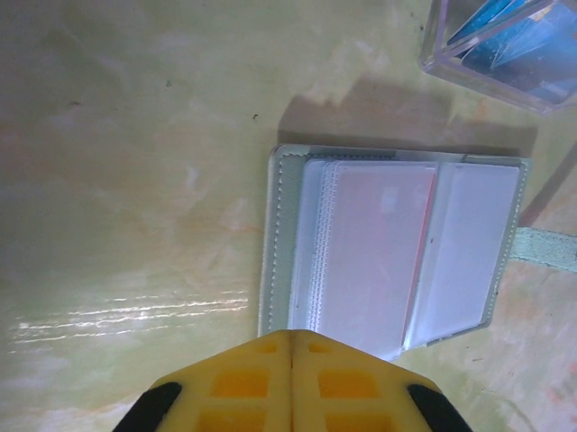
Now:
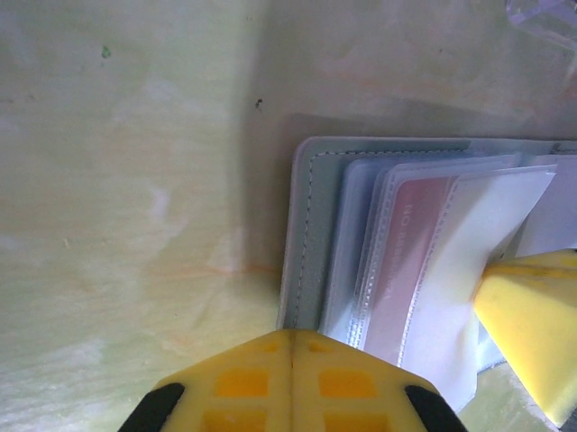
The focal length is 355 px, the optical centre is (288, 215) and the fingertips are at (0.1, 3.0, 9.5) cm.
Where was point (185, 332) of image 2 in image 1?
[202, 272]
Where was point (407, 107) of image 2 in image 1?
[353, 124]
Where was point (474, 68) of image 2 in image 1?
[400, 100]
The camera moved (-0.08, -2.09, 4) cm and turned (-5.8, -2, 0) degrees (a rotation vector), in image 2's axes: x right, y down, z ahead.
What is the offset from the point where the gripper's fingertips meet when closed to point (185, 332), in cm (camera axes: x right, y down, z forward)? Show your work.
In image 1: (202, 272)
Lens distortion: small
Corrected for the turn = (202, 272) rotated by (5.8, 2, 0) degrees = (216, 235)
Disparity in y = 235 - 332 = -97 px
Pixels from centre = 235 - 215 = 20 px
Depth = (focal length * move down - pixels from centre * move ahead) / disparity = (355 * (-2.09) - 20 * 4) / (-97) = (-741.95 - 80) / (-97) = -821.95 / (-97) = 8.5 cm
Right of the camera = (x - centre x) * depth / focal length = (185 - 288) * 8.5 / 355 = -2.5 cm
Down from the camera = (y - centre y) * depth / focal length = (332 - 215) * 8.5 / 355 = 2.8 cm
Offset = (right, down, depth) - fingertips = (-2.5, 2.8, 8.5) - (0.1, 3.0, 9.5) = (-2.6, -0.2, -1.0) cm
Between the fingers? maybe
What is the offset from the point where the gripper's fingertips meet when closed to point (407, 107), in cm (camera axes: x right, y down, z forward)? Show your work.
In image 1: (353, 124)
Lens distortion: small
Corrected for the turn = (353, 124) rotated by (5.8, 2, 0) degrees = (368, 84)
Disparity in x = 368 - 407 = -39 px
Pixels from centre = 368 - 288 = 80 px
Depth = (focal length * move right - pixels from centre * move ahead) / disparity = (355 * (-0.08) - 80 * 4) / (-39) = (-28.4 - 320) / (-39) = -348.4 / (-39) = 8.9 cm
Right of the camera = (x - centre x) * depth / focal length = (407 - 288) * 8.9 / 355 = 3.0 cm
Down from the camera = (y - centre y) * depth / focal length = (107 - 215) * 8.9 / 355 = -2.7 cm
Offset = (right, down, depth) - fingertips = (3.0, -2.7, 8.9) - (0.1, 3.0, 9.5) = (2.9, -5.7, -0.6) cm
Between the fingers? no
